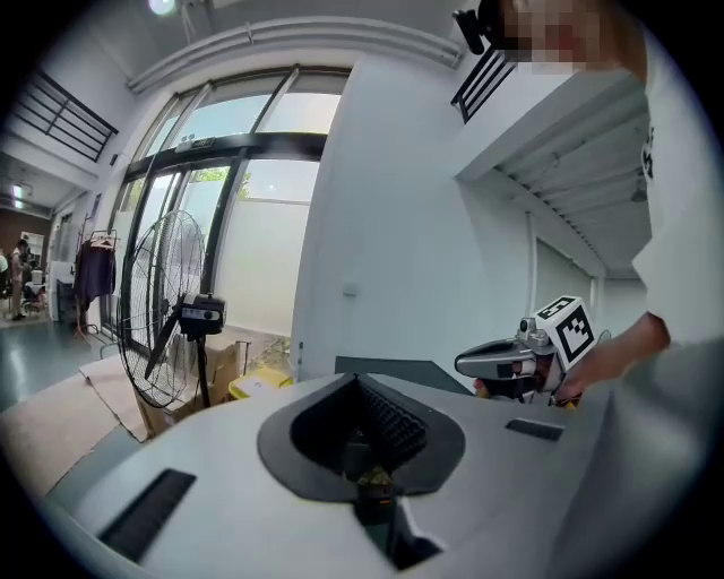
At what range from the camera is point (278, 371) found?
44.73 inches

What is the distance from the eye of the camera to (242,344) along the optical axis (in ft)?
3.876

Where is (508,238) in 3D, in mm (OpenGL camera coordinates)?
(1525, 535, -1406)

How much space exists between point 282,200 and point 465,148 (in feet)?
5.697

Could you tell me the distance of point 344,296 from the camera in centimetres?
118.6

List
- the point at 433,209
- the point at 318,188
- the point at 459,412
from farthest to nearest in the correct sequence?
the point at 433,209 → the point at 318,188 → the point at 459,412

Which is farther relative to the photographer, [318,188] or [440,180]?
[440,180]

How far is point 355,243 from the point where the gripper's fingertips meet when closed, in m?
1.150

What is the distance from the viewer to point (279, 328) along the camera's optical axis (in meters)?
1.409

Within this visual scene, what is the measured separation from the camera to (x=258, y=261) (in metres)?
1.402

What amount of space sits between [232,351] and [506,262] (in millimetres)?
2553

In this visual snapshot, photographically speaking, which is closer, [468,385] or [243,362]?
[243,362]

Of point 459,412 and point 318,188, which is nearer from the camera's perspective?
point 459,412

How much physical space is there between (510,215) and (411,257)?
1376 mm

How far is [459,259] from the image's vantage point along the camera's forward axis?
131.1 cm

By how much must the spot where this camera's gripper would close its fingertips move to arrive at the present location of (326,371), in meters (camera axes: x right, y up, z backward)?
(-0.259, -0.547, -1.060)

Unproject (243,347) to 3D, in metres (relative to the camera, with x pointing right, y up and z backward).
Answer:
(-0.944, -0.471, -1.189)

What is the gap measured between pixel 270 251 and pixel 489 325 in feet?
6.954

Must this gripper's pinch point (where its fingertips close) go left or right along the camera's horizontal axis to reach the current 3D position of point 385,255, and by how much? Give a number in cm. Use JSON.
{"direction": "right", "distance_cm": 17.0}

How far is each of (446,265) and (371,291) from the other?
653 mm

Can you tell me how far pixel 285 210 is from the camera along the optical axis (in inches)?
56.64

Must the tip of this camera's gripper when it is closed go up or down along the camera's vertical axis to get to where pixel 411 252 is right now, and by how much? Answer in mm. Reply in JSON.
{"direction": "up", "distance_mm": 333}

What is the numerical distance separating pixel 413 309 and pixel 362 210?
2.718ft

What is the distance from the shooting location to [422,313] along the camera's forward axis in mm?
1265

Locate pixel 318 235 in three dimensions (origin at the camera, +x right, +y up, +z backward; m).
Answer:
(-0.297, 0.380, -1.156)

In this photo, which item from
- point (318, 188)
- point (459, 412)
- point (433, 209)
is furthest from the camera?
point (433, 209)

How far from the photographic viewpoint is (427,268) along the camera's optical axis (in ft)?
4.157
